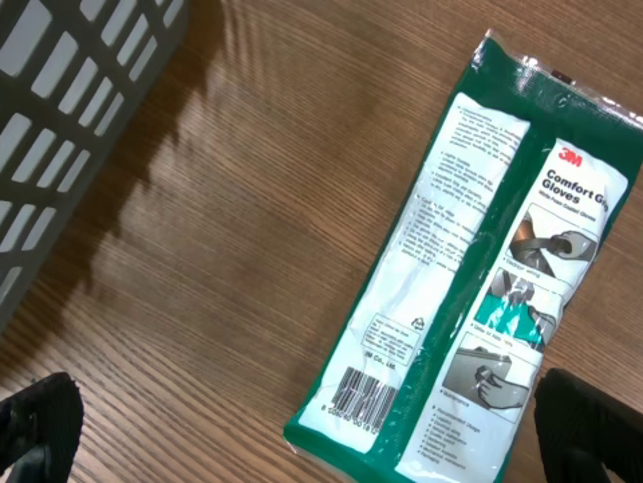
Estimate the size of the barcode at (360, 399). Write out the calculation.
Real size ≈ 3.5 cm
Endpoints: (338, 388), (387, 412)
Size in pixels = √((387 - 338)² + (412 - 388)²) = 55 px
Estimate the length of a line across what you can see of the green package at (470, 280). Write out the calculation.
Real size ≈ 12.2 cm
Endpoints: (388, 239), (558, 324)
Size in pixels = √((558 - 388)² + (324 - 239)²) = 190 px
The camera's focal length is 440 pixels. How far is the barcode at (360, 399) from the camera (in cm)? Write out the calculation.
Distance from the camera = focal length · real size / size in pixels = 440 · 3.5 / 55 = 28.0 cm
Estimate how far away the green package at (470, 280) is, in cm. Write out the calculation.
Distance from the camera = focal length · real size / size in pixels = 440 · 12.2 / 190 = 28.3 cm
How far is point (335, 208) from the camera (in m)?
0.291
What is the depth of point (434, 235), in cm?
27.8
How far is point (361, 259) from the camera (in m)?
0.289
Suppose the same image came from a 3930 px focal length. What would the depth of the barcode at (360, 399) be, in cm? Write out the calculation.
Distance from the camera = focal length · real size / size in pixels = 3930 · 3.5 / 55 = 250.1 cm
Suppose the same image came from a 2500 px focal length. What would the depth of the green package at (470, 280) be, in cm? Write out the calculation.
Distance from the camera = focal length · real size / size in pixels = 2500 · 12.2 / 190 = 160.5 cm
